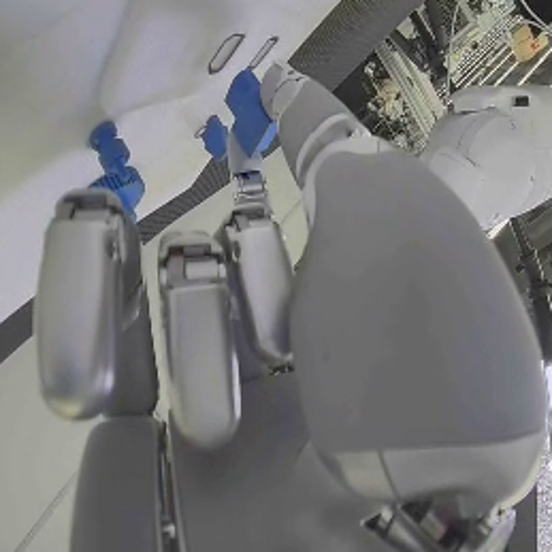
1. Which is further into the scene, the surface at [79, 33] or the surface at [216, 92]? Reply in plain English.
Between the surface at [216, 92] and the surface at [79, 33], the one that lies farther from the camera is the surface at [216, 92].
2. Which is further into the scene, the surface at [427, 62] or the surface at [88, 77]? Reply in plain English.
Between the surface at [88, 77] and the surface at [427, 62], the one that lies farther from the camera is the surface at [427, 62].
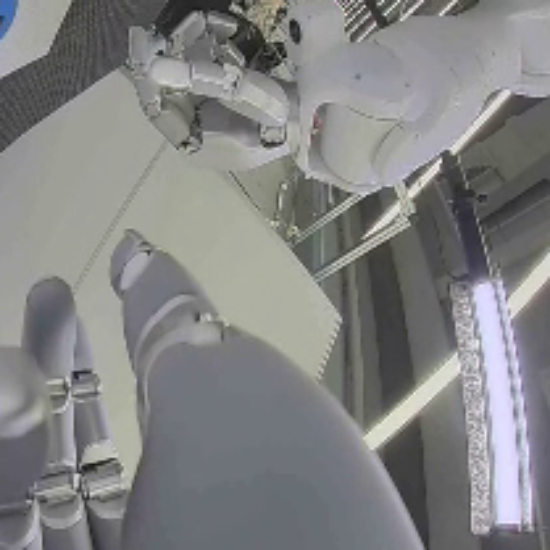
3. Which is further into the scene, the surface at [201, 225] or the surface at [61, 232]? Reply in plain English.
Between the surface at [61, 232] and the surface at [201, 225], the one that lies farther from the camera is the surface at [201, 225].
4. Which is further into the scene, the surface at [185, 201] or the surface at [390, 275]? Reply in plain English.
Between the surface at [390, 275] and the surface at [185, 201], the one that lies farther from the camera is the surface at [390, 275].
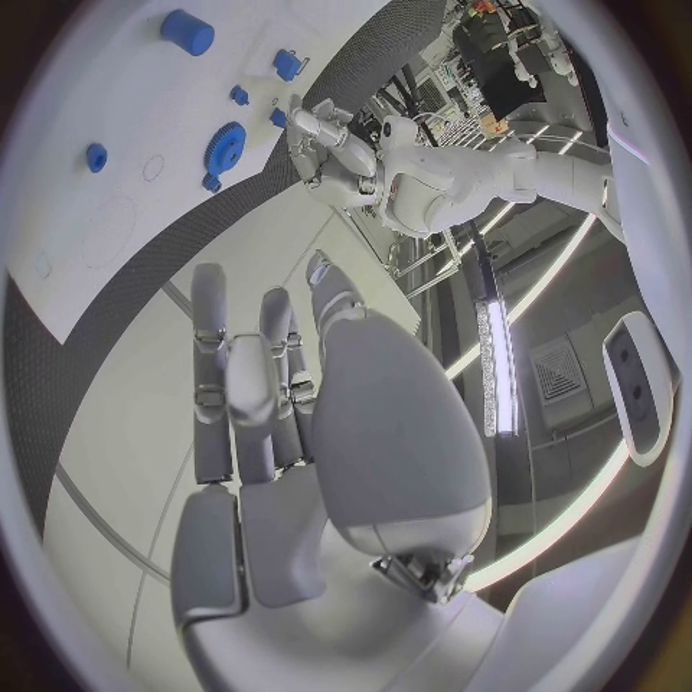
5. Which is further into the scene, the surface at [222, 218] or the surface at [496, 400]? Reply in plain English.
Between the surface at [496, 400] and the surface at [222, 218], the one that lies farther from the camera is the surface at [496, 400].
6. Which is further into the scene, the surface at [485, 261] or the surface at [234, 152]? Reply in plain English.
Between the surface at [234, 152] and the surface at [485, 261], the one that lies farther from the camera is the surface at [485, 261].
